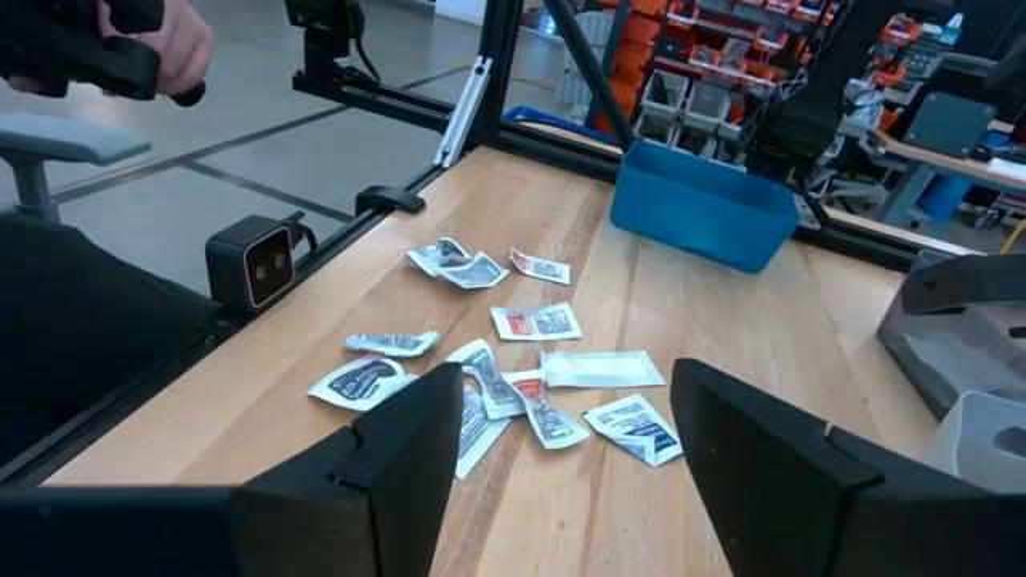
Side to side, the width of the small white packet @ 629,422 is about 5 centimeters.
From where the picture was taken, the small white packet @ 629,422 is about 32 centimeters away.
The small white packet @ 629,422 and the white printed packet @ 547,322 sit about 10 centimeters from each other.
